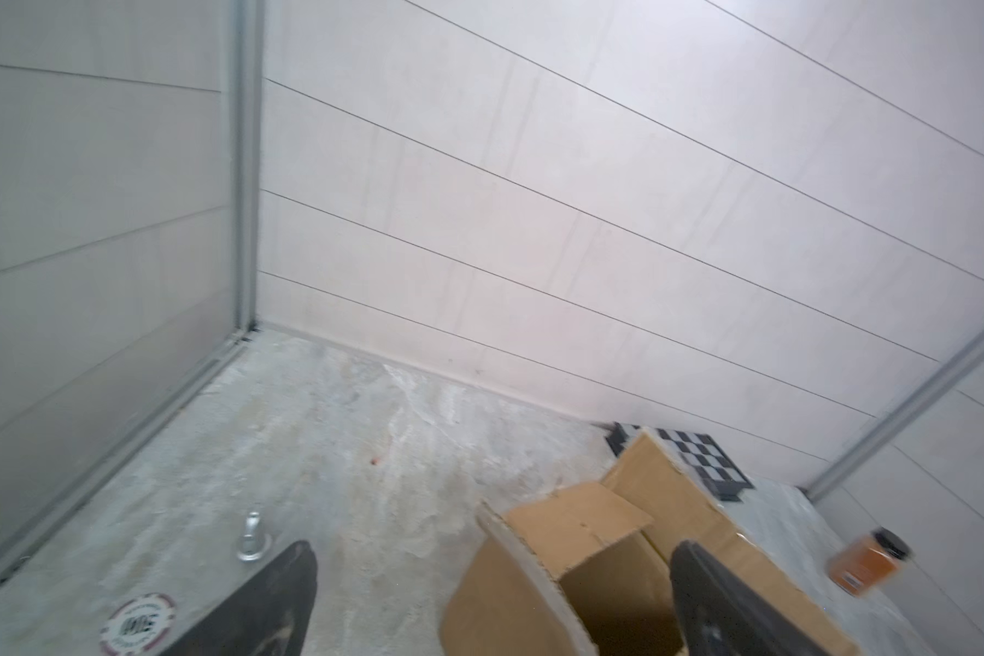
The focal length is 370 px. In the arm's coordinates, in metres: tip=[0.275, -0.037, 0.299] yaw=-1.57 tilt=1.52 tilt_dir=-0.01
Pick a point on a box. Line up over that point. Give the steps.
Box: at (562, 568)
Where the gripper would land: below the picture
Gap right in the picture ~ 0.088 m
Gap up in the picture ~ 0.080 m
Picture right, in the arm's axes = (cos(yaw), sin(yaw)) = (cos(-1.57), sin(-1.57)) = (0.001, -1.000)
Picture up, in the arm's axes = (-sin(yaw), cos(yaw)) = (1.000, 0.001)
Move = gap right * picture right + gap up * picture up = 0.088 * (0.001, -1.000) + 0.080 * (1.000, 0.001) = (0.080, -0.088) m
Goal = tip + move = (0.275, -0.037) + (0.080, -0.088) = (0.355, -0.125) m
Distance to move = sqrt(0.080**2 + (-0.088)**2) = 0.119 m
Lined up already (within 0.02 m)? 0.119 >= 0.02, so no
